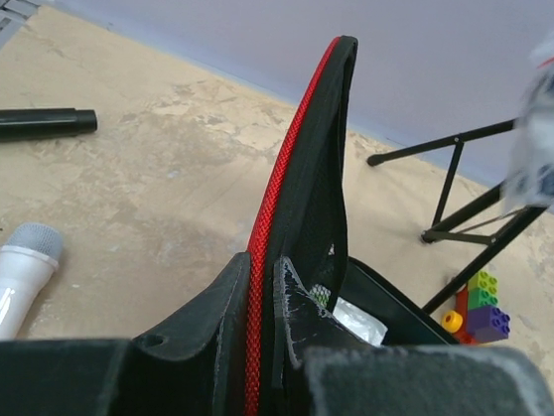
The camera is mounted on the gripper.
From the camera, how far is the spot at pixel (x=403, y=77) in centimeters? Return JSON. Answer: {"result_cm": 59.3}
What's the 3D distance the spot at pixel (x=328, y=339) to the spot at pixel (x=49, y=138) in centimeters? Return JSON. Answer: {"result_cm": 45.6}
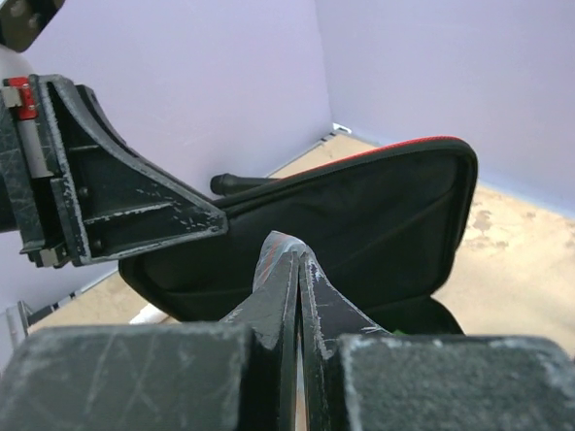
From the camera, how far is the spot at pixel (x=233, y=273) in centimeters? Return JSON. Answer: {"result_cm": 26.3}
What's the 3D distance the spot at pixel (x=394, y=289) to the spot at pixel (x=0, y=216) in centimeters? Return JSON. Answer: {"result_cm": 26.3}
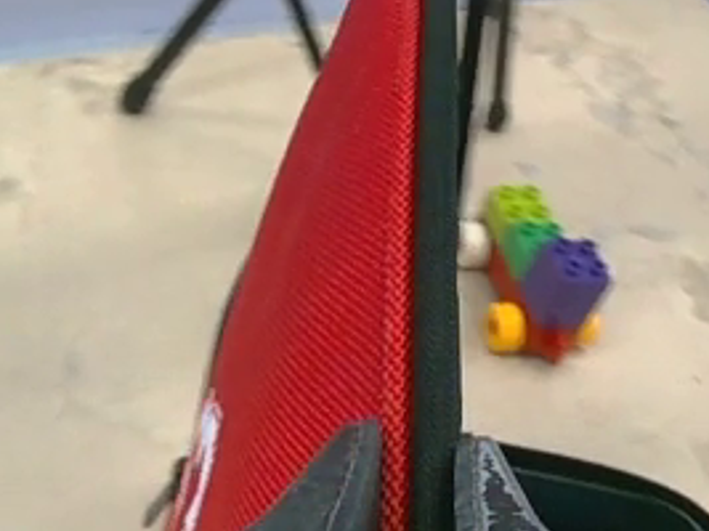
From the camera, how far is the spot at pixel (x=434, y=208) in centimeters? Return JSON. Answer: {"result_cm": 17.0}
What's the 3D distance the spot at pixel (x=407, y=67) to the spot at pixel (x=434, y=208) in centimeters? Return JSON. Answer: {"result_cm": 4.0}
